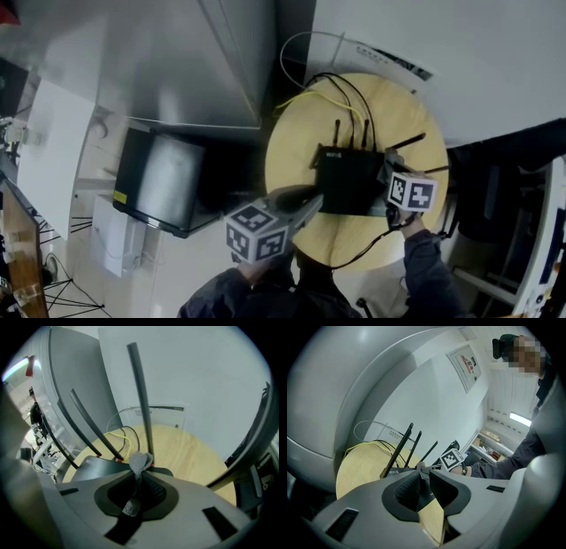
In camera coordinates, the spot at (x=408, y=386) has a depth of 38.7cm.
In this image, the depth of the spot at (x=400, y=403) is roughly 42.0cm.
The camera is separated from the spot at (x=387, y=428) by 45.4cm.
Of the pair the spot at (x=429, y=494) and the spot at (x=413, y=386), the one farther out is the spot at (x=413, y=386).
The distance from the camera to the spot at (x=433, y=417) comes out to 60.8cm.
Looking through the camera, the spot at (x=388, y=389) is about 34.2cm away.
